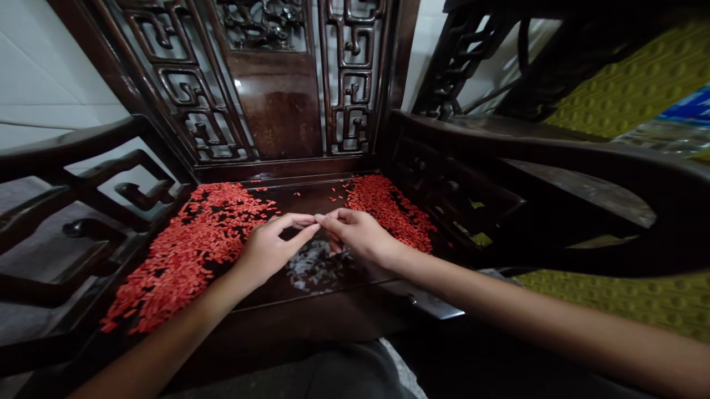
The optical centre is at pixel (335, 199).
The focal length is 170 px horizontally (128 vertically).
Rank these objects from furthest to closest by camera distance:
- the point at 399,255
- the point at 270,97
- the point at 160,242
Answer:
the point at 270,97 → the point at 160,242 → the point at 399,255

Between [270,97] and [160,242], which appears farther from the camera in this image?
[270,97]

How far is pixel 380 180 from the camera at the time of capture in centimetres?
52.6

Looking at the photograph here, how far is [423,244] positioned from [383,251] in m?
0.189

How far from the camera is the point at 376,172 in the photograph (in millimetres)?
570

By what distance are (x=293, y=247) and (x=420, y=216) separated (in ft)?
0.972

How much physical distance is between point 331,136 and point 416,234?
0.380m

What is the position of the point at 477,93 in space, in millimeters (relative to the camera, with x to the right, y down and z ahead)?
(446, -440, 542)

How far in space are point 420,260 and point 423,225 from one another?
0.220 metres

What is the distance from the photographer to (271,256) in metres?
0.223

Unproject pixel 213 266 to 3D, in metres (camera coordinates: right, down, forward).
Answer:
(-0.211, 0.155, 0.298)

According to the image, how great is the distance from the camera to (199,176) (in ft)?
1.612

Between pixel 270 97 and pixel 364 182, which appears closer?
pixel 270 97

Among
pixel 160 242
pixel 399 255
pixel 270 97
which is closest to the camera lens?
pixel 399 255

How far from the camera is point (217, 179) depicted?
50.7 centimetres

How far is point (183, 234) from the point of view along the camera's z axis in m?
0.342

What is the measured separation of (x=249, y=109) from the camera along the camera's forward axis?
0.387 metres

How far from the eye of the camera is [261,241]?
22.3 cm

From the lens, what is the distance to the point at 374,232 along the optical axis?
0.719ft

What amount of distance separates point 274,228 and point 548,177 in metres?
0.379

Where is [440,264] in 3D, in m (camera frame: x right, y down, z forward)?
(0.105, 0.086, 0.173)

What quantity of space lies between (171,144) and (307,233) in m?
0.444
